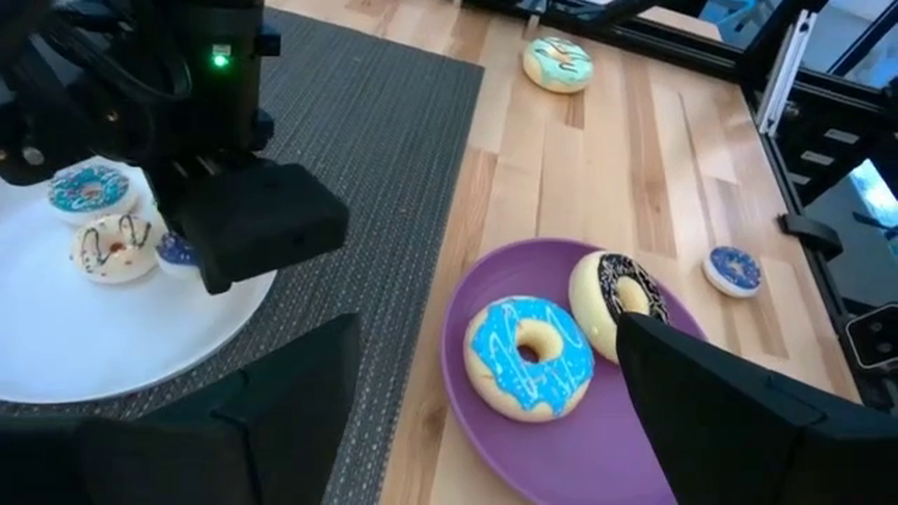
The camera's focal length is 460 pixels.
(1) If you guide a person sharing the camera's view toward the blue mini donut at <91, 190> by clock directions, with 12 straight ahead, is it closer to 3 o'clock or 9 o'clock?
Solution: 9 o'clock
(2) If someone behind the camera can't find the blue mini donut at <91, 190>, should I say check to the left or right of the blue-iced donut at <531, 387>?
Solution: left
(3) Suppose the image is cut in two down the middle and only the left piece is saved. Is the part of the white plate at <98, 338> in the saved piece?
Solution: yes
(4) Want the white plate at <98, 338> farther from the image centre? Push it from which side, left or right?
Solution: right
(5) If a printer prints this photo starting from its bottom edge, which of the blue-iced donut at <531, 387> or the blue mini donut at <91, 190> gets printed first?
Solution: the blue-iced donut
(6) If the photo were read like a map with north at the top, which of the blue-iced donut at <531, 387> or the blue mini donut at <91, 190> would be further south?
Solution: the blue-iced donut
